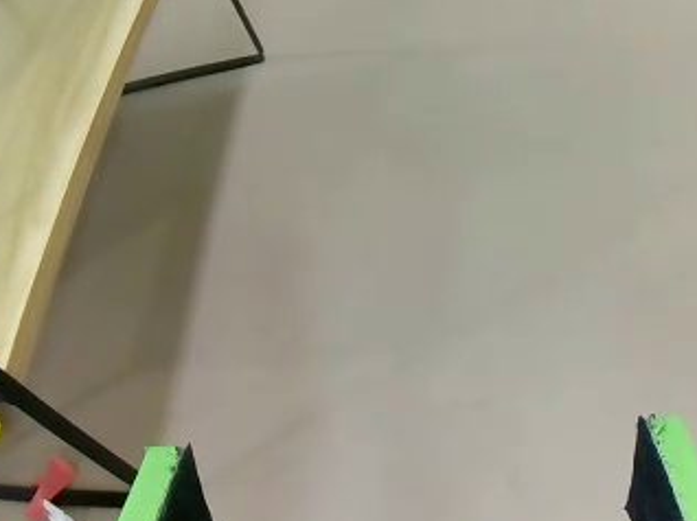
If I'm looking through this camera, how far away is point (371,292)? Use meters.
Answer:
0.51
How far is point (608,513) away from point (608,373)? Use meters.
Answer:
0.08
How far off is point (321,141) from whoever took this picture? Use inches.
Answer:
24
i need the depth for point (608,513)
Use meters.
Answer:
0.38
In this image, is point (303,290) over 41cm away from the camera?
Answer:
yep
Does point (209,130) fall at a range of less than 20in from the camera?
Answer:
nope
